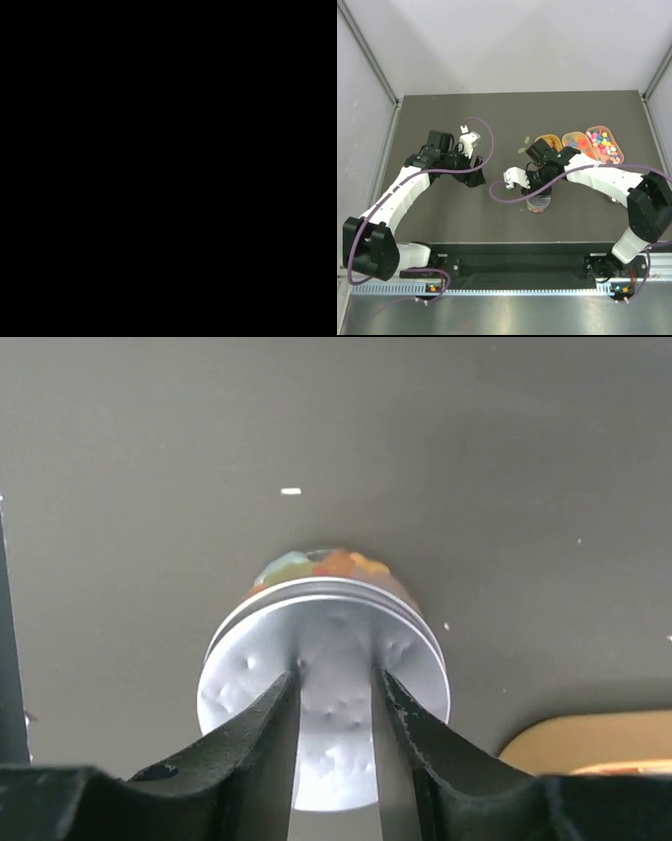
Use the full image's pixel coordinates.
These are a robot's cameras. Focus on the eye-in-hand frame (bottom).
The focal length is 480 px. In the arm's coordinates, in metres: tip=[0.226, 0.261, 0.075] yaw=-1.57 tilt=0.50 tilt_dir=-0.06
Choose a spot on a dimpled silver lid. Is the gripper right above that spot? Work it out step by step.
Dimpled silver lid: at (323, 625)
Where the gripper would land: (334, 680)
Offset right in the picture ≈ -0.003 m
Offset up in the picture ≈ 0.018 m
Picture right, in the arm's axes = (cos(yaw), sin(yaw)) = (cos(-1.57), sin(-1.57)) = (0.001, -1.000)
Picture up, in the arm's axes = (-sin(yaw), cos(yaw)) = (1.000, 0.001)
Move = offset right × picture right + offset up × picture up = -0.003 × (0.001, -1.000) + 0.018 × (1.000, 0.001) = (0.018, 0.003) m
Goal = tip + move = (0.226, 0.261) + (0.018, 0.003) = (0.244, 0.264) m
Length of the move = √(0.018² + 0.003²) = 0.018 m
Lined up (within 0.02 m)? 0.018 < 0.02, so yes
